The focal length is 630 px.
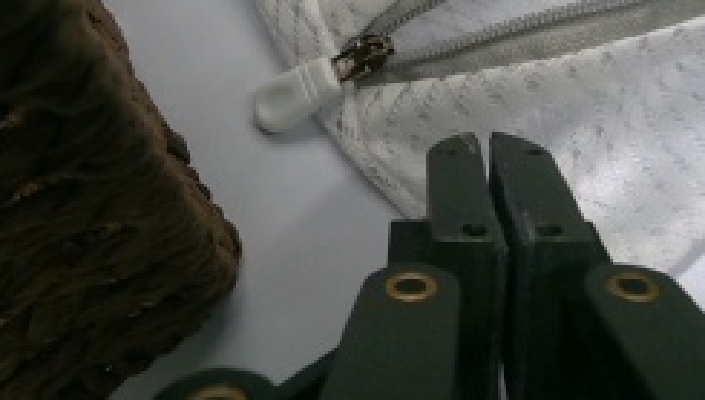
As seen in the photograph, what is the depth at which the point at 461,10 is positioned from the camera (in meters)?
0.138

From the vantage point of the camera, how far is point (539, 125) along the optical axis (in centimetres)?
13.0

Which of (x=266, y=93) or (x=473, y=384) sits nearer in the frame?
(x=473, y=384)

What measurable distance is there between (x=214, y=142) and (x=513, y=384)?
0.247 ft

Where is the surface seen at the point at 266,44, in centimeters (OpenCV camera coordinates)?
(-1.7, -3.2, 12.8)

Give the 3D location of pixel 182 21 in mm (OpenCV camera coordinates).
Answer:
(-36, -39, 136)

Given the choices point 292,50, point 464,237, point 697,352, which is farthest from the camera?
point 292,50

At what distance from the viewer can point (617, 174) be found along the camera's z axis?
12.8 centimetres

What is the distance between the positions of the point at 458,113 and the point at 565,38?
1.08 inches

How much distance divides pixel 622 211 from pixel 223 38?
9.1 cm

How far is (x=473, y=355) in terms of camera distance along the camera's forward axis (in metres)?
0.079

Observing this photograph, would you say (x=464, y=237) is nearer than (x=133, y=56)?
Yes

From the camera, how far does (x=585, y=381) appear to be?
7.2 cm

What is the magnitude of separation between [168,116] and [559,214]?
8.1cm

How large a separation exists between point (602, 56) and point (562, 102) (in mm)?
16

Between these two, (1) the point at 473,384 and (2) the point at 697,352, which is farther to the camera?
(1) the point at 473,384

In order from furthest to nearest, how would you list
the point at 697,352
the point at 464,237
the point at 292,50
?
the point at 292,50
the point at 464,237
the point at 697,352

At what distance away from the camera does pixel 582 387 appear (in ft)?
0.239

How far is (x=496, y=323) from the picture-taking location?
3.12 inches

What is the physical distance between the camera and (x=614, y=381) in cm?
6.2

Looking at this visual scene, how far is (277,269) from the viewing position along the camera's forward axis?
12.4 cm

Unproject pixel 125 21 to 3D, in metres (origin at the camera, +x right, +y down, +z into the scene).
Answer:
(-0.049, -0.039, 0.138)
